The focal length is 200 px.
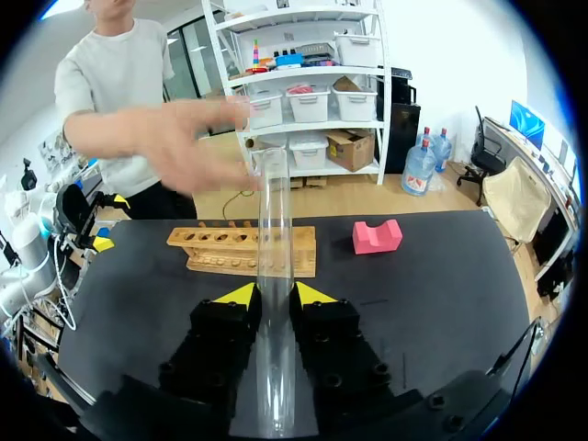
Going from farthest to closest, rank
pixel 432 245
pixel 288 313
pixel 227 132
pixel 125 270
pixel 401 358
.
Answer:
1. pixel 227 132
2. pixel 125 270
3. pixel 432 245
4. pixel 401 358
5. pixel 288 313

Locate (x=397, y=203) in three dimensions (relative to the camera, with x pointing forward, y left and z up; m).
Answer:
(1.380, -0.939, 0.086)

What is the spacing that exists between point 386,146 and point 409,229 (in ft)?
4.185

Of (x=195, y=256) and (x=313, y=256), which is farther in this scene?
(x=195, y=256)

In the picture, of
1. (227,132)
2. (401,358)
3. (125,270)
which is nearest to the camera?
(401,358)

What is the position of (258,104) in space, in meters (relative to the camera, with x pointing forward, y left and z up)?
(1.196, 0.161, 0.767)

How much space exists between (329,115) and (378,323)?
144.4cm

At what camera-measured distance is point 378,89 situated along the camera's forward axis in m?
1.293

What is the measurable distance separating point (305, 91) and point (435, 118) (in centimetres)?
153.2

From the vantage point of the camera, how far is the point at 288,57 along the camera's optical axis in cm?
98.7

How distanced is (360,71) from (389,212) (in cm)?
105.2

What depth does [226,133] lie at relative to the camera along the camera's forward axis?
312.1cm

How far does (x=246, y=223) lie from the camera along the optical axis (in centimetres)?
30.8

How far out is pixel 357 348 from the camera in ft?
0.190

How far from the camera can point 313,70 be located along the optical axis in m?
0.996

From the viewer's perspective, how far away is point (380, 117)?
1255mm

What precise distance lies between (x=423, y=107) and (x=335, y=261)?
2.066 meters

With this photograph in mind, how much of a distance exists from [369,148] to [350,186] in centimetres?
38.0

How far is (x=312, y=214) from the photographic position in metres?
1.458

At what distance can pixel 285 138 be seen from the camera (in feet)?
5.268

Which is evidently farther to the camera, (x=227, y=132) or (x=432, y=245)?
(x=227, y=132)

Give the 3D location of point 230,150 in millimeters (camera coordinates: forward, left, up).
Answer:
(2540, 717, 890)

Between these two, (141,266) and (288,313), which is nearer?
(288,313)
